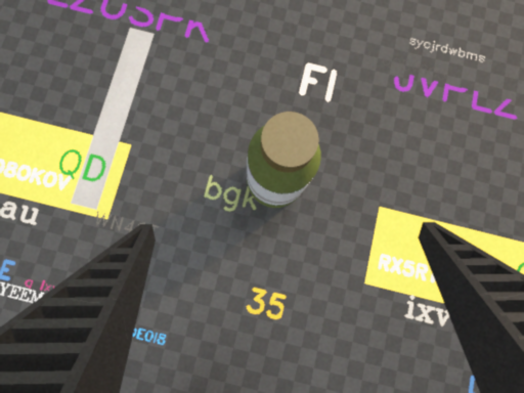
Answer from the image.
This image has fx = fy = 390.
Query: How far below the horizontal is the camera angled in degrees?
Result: 80
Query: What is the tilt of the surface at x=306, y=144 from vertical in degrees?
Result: 90
